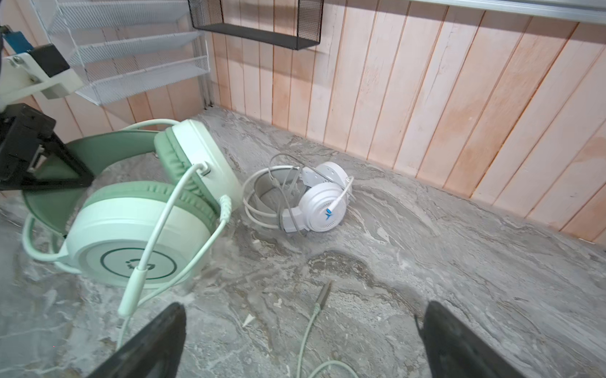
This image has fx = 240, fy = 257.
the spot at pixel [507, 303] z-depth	414 millimeters
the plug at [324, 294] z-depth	398 millimeters
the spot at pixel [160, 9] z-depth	579 millimeters
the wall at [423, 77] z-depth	554 millimeters
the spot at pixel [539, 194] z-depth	553 millimeters
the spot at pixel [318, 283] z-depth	416 millimeters
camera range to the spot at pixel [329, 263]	443 millimeters
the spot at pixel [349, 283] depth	418 millimeters
